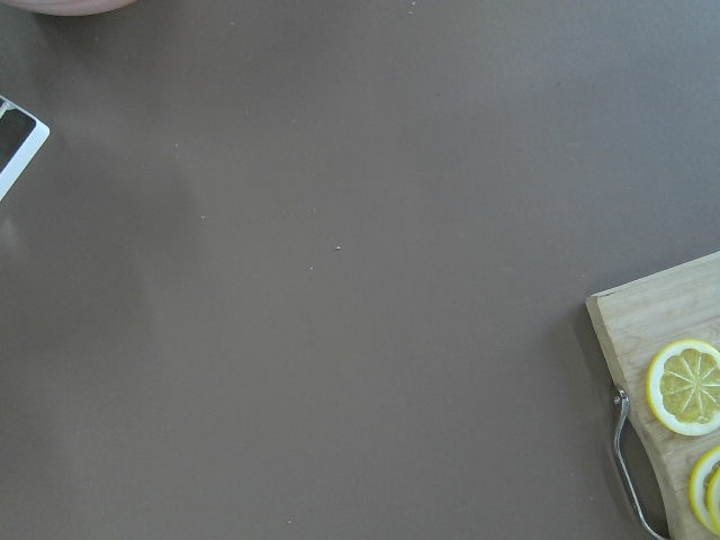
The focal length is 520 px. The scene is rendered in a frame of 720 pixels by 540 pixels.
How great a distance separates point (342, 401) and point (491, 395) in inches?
3.78

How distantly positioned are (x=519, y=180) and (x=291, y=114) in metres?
0.161

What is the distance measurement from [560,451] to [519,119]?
0.224 m

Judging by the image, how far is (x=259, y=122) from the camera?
35.1 cm

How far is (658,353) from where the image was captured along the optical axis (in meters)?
0.329

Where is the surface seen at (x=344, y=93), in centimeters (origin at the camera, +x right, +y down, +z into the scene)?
(-1.1, -12.2, 35.7)

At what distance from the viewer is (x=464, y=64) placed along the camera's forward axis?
366 mm

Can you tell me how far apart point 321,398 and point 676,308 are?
23.6cm

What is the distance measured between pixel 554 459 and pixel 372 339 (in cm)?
14.0

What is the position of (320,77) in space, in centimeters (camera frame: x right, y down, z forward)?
(-2.8, -13.4, 35.7)

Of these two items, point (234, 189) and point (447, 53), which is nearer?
point (234, 189)

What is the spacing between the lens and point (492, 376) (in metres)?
0.340

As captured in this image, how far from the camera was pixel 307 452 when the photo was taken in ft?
1.071

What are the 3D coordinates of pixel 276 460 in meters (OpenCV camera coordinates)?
(-0.052, 0.116, 0.325)

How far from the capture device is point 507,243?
35.2 cm

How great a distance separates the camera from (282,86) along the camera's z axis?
35.5cm

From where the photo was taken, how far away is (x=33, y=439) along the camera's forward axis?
31.7cm

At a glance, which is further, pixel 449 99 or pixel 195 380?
pixel 449 99

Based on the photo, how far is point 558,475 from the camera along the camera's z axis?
335 mm

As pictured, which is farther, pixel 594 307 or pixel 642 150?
pixel 642 150

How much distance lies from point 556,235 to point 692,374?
120 millimetres
